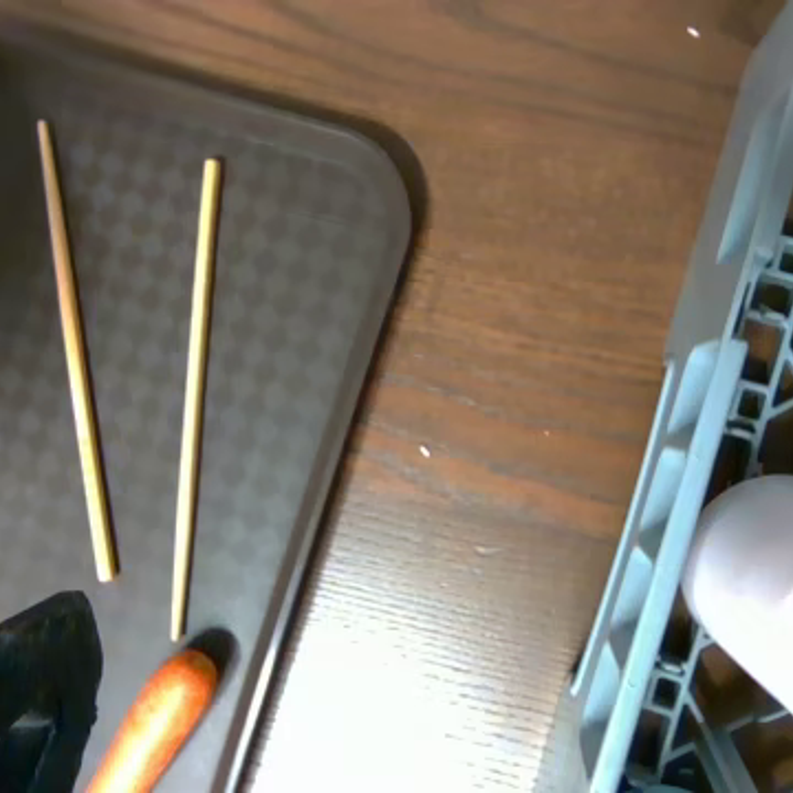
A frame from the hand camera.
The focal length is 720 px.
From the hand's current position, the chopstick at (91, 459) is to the left.
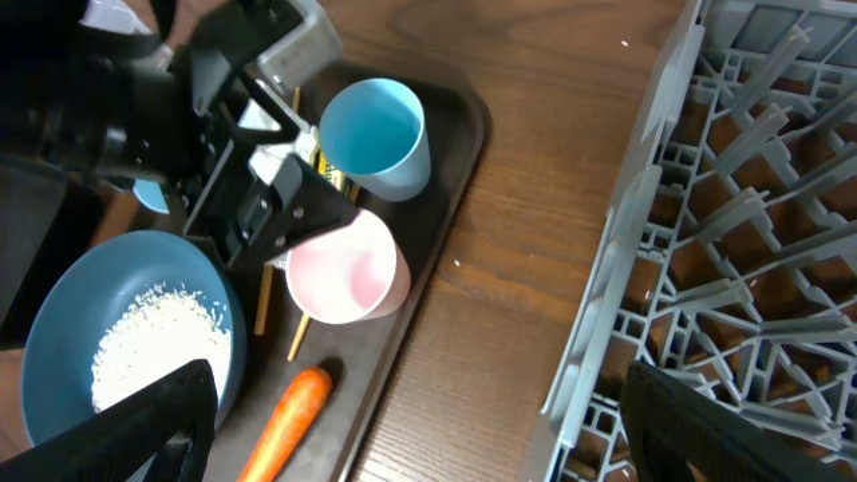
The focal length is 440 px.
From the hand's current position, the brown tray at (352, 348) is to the left.
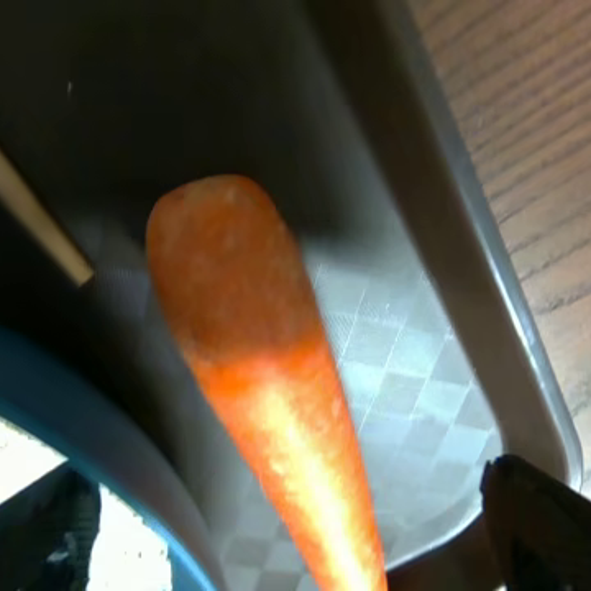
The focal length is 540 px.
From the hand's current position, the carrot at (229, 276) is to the left.
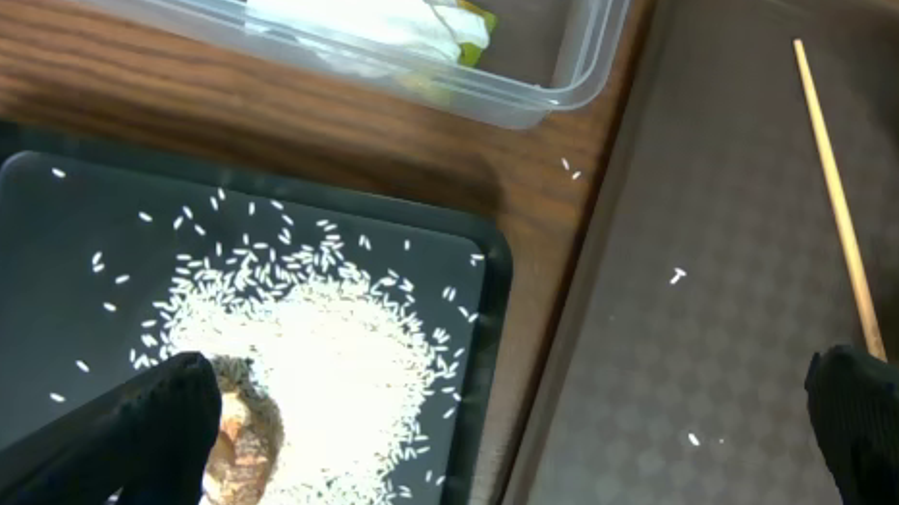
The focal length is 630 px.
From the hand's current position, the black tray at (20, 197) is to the left.
